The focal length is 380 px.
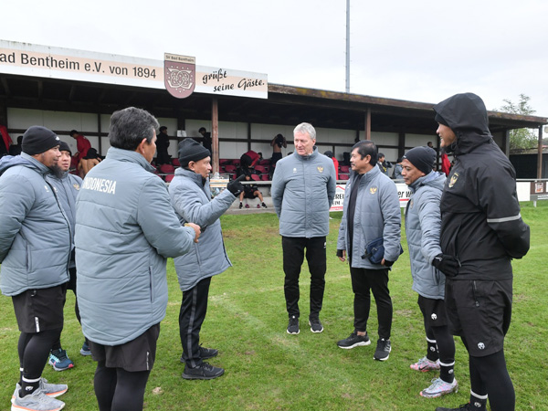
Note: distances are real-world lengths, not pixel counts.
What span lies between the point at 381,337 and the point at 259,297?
6.31ft

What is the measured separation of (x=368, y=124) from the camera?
12680 mm

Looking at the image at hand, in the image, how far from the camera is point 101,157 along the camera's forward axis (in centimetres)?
1152

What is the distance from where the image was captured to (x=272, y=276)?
5809 millimetres

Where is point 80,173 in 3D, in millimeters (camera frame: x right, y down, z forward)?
(-5423, -910, 10586)

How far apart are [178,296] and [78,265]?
3.11 metres

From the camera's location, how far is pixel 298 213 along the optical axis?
3.69m

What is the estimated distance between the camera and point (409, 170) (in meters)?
2.71

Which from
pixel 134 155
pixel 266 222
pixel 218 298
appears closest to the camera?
pixel 134 155

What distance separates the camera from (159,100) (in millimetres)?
11484

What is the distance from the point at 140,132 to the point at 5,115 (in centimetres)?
1175

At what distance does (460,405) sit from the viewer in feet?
7.91

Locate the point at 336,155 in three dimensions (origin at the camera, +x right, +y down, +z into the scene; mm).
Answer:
(2766, -2201, 16672)

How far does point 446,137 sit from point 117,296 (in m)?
1.92

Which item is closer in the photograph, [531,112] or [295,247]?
[295,247]

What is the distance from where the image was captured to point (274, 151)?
1398 centimetres

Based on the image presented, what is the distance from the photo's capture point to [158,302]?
74.7 inches

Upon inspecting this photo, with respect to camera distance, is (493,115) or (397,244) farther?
(493,115)

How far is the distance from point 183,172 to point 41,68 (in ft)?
21.4

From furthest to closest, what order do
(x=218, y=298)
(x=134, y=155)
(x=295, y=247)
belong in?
(x=218, y=298) > (x=295, y=247) > (x=134, y=155)

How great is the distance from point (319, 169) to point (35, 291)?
2.58 m

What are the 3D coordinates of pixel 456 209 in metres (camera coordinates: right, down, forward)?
(0.97, 0.02, 2.00)

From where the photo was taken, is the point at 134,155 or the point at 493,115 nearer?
the point at 134,155
